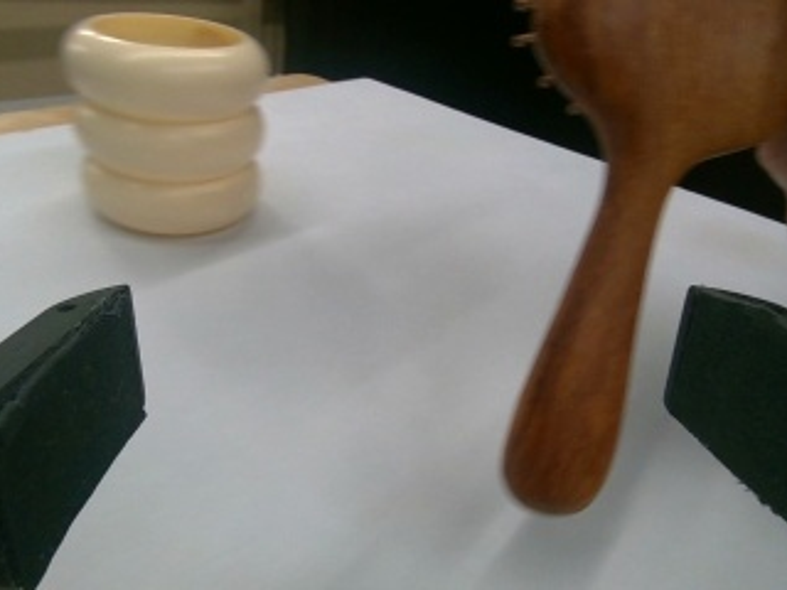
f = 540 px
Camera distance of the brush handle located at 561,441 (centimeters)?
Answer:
13.6 cm
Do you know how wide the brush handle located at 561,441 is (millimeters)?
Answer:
20 mm
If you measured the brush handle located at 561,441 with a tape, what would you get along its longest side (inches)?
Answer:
3.7 in
